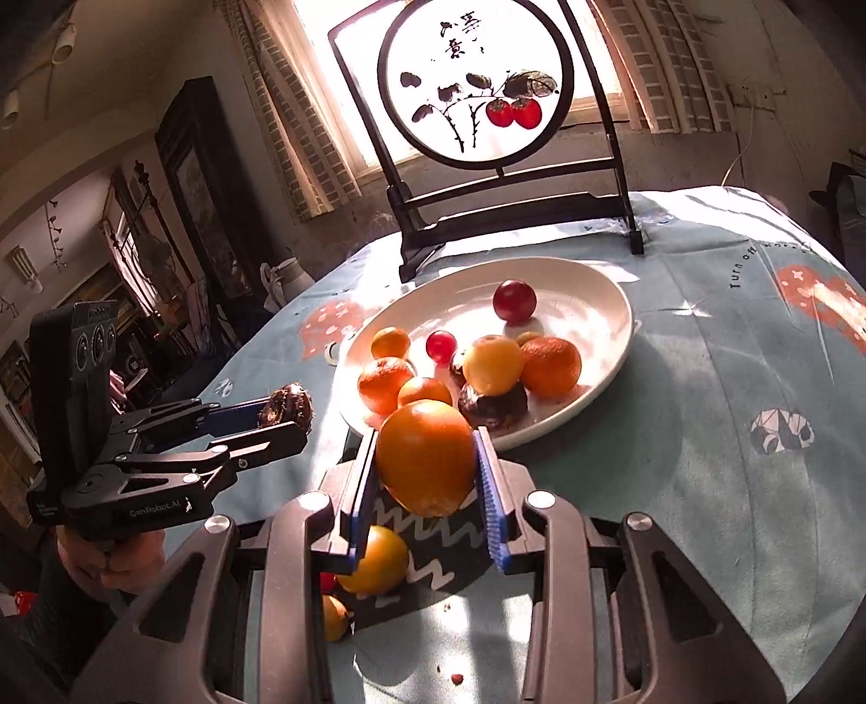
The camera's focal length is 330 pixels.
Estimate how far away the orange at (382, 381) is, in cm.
24.9
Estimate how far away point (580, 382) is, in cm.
21.1
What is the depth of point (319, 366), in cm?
38.0
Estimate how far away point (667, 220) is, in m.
0.37
